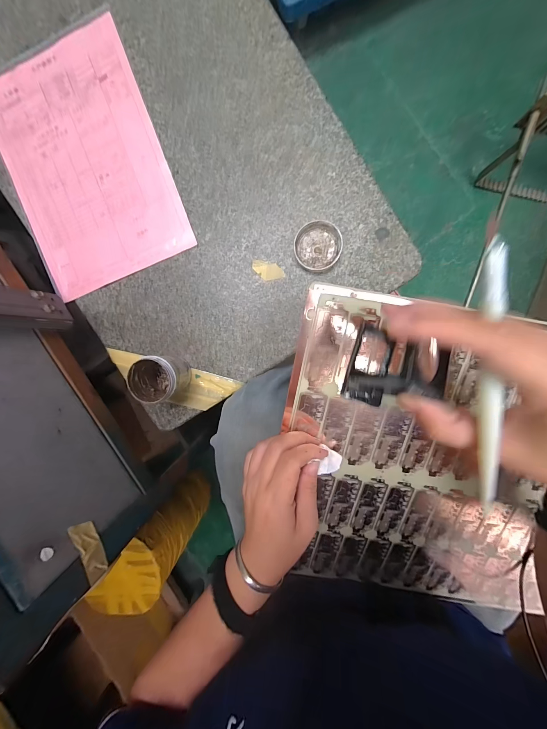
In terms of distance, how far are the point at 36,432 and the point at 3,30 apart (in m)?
0.51

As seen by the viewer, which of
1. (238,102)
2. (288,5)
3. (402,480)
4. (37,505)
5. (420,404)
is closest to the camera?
(420,404)

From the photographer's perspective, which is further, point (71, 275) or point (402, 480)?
point (71, 275)

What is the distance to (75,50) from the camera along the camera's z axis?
327 millimetres

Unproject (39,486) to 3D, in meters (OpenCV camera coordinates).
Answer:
(-0.199, 0.104, 0.221)

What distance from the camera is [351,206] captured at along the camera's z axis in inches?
12.46

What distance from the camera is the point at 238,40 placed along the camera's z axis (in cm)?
30.8

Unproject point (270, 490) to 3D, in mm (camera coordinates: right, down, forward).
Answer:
(-3, 108, 223)

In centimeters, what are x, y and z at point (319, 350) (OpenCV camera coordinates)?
(4.3, -1.3, 24.3)

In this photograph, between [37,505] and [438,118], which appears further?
[438,118]

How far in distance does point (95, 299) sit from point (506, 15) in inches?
52.37

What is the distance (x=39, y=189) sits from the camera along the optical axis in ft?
1.16

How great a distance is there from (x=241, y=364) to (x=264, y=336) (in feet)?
0.16

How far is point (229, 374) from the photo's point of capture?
356 mm

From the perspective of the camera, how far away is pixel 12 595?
17.1 centimetres

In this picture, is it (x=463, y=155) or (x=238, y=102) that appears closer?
(x=238, y=102)

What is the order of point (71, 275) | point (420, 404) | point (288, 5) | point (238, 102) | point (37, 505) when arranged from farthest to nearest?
point (288, 5) > point (71, 275) > point (238, 102) > point (37, 505) > point (420, 404)

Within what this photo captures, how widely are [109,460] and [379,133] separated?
101.1 cm

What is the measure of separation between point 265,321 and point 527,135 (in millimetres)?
725

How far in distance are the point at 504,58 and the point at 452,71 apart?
143 millimetres

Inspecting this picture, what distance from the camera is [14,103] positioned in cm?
34.2

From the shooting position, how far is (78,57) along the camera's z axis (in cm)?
32.7

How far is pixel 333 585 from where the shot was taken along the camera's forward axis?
0.35 metres
